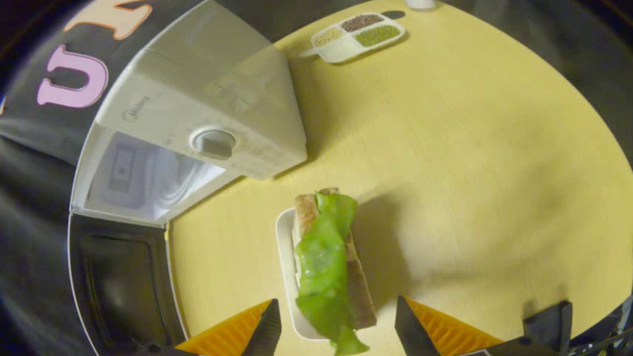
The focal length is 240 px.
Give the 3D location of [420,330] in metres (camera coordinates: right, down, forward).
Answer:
(0.052, 0.085, 0.085)

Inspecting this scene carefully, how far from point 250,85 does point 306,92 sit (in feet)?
0.510

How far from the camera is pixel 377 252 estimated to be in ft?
0.772

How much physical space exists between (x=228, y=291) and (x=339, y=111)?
36.5 centimetres

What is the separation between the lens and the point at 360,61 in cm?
33.2

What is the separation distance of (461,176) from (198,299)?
19.69 inches

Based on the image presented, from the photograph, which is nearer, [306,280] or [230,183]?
[306,280]

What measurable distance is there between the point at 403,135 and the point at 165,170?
0.485m

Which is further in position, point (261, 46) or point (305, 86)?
point (305, 86)

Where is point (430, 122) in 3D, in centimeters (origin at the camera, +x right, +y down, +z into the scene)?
(13.3, -7.9, 24.9)

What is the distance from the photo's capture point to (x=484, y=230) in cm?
18.5

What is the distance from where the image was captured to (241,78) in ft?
0.720

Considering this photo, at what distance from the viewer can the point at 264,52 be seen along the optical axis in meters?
0.320

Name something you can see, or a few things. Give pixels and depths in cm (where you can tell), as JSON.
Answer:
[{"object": "table", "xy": [485, 160], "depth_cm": 20.4}, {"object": "sandwich", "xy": [332, 269], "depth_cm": 13.2}, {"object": "microwave oven", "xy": [207, 115], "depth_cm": 18.7}, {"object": "white tray", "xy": [286, 262]}]

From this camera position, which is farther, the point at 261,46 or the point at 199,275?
the point at 199,275

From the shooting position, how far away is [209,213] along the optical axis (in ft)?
1.309

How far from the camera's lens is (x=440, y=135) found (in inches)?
9.41

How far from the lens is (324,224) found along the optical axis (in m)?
0.150
